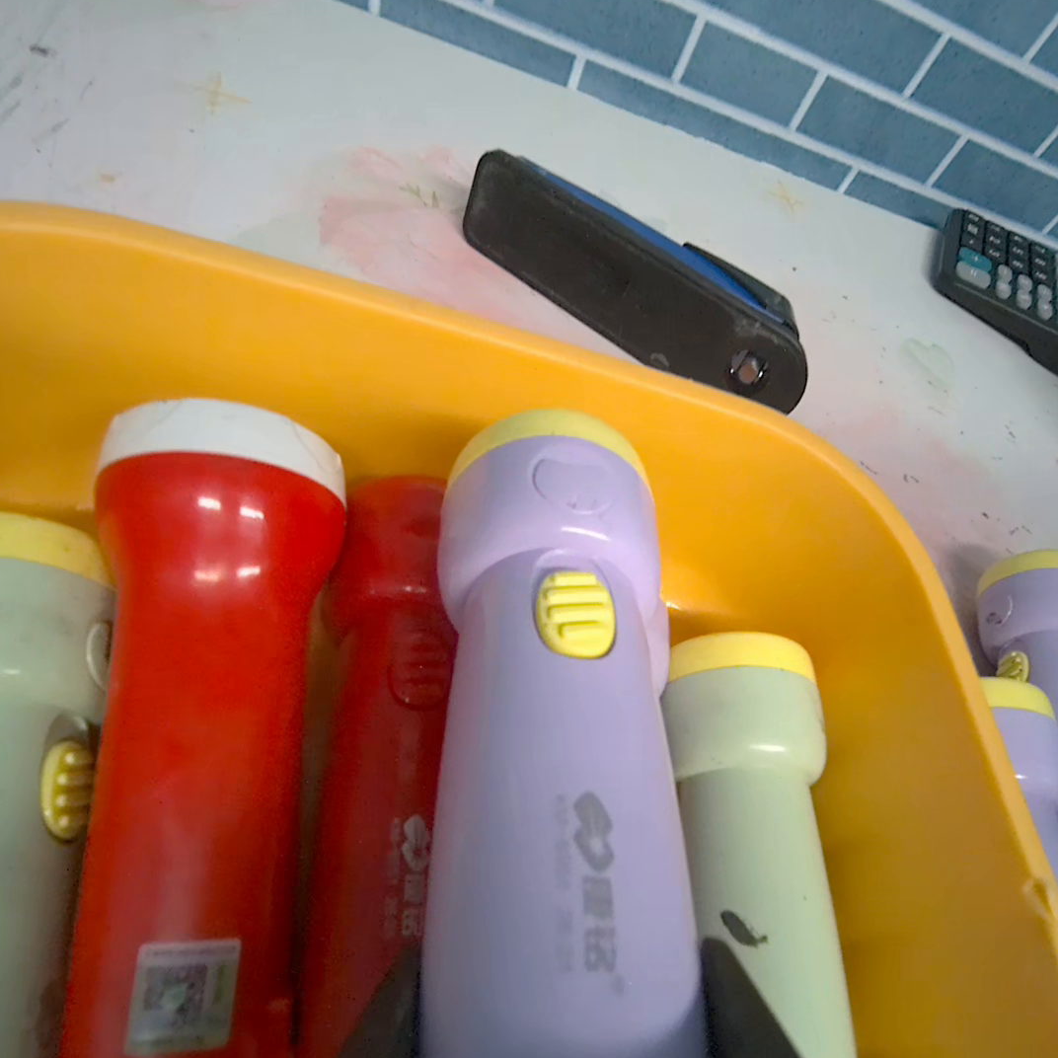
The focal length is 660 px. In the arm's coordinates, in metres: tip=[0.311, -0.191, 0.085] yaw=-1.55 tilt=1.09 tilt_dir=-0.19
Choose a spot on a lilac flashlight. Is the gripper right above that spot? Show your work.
Lilac flashlight: pixel (549, 739)
Where the gripper would land: (564, 948)
Offset right in the picture ≈ -0.009 m
Offset up in the picture ≈ 0.023 m
Picture right, in the arm's axes = (cos(yaw), sin(yaw)) = (cos(-1.55), sin(-1.55)) = (0.021, -1.000)
Picture up, in the arm's axes = (-sin(yaw), cos(yaw)) = (1.000, 0.021)
Move = offset right × picture right + offset up × picture up = -0.009 × (0.021, -1.000) + 0.023 × (1.000, 0.021) = (0.023, 0.009) m
Goal = tip + move = (0.311, -0.191) + (0.023, 0.009) = (0.334, -0.182) m
Distance to move = √(0.023² + 0.009²) = 0.025 m
Lined up (within 0.02 m)? 0.025 ≥ 0.02, so no
